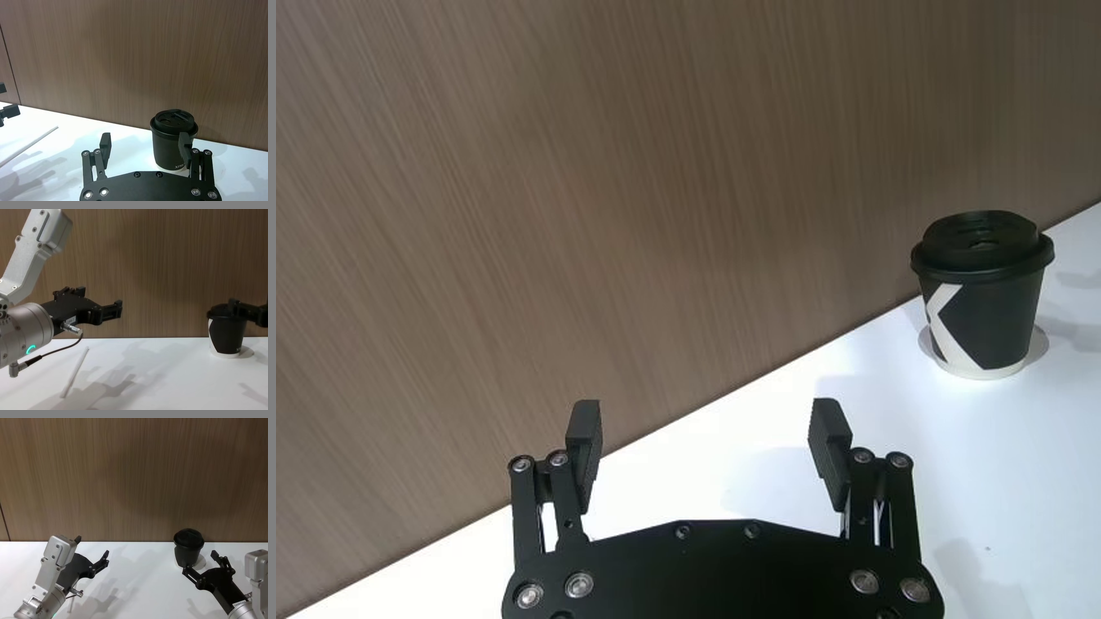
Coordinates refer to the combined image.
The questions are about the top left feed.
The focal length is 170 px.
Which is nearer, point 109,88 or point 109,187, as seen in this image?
point 109,187

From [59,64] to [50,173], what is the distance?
1.029 feet

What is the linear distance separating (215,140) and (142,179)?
37.9 centimetres

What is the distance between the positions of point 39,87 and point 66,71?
141 millimetres

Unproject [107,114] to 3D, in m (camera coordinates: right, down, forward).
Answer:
(-0.084, 0.043, 0.508)

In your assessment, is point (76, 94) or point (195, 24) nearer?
point (195, 24)

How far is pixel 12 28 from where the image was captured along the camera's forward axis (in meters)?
0.50

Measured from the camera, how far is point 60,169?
1.091ft

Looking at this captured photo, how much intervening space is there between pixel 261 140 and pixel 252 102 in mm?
102

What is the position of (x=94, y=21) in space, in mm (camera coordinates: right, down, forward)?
(-102, -201, 414)

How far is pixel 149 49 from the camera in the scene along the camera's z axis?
395mm

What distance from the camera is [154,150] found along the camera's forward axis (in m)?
0.33

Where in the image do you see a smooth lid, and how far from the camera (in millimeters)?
(174, 118), 311 millimeters

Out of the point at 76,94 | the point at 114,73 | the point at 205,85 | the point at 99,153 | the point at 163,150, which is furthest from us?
the point at 76,94

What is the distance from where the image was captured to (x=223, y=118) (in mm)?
400

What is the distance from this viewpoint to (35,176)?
1.034 ft

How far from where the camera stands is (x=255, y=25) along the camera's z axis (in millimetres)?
315

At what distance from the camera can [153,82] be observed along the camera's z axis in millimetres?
423
